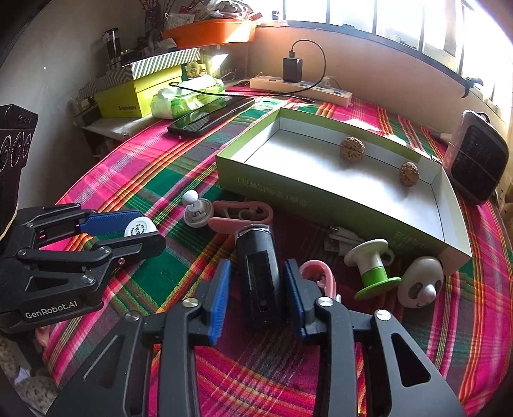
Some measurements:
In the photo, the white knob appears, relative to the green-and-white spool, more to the left.
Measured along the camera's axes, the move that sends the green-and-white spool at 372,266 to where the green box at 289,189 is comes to 0.049 m left, 0.051 m up and 0.036 m forward.
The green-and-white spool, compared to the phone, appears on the right side in the image.
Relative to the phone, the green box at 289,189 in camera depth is closer.
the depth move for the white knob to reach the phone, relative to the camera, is farther
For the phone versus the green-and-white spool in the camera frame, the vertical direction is up.
